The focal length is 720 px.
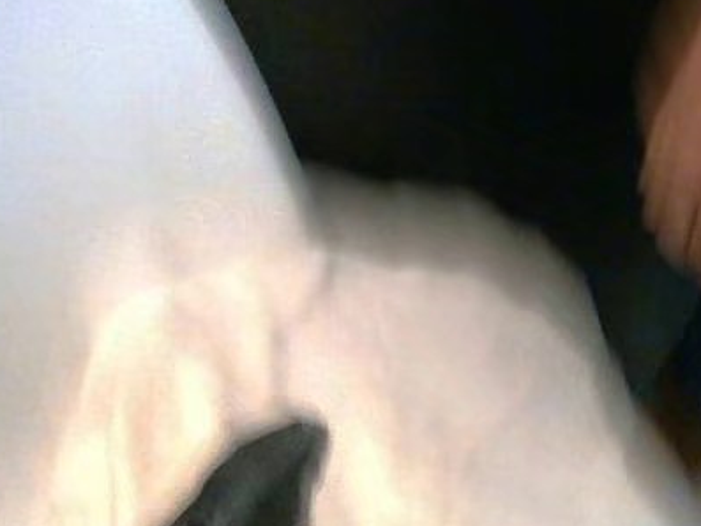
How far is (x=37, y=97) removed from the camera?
0.385 m

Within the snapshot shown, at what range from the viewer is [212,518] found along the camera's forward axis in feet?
0.259

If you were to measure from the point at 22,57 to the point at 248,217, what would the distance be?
0.152 m

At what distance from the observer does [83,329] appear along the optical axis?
43.2cm

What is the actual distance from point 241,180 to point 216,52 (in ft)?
0.251

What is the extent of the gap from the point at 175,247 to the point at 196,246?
0.043 ft

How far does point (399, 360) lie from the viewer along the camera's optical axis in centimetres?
36.4

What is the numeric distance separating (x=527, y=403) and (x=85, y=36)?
295mm

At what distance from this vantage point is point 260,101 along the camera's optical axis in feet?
1.480

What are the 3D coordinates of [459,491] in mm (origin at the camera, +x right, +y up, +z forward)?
(45, -96, 294)

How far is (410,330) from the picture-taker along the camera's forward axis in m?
0.386

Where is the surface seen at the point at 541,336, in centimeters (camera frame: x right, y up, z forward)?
(10.8, -4.2, 40.4)

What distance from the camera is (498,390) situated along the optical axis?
1.175ft

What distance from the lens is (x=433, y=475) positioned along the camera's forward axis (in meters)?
0.299

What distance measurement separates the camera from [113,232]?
427 millimetres

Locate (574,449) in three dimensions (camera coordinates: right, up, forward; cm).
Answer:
(10.8, -9.0, 33.6)
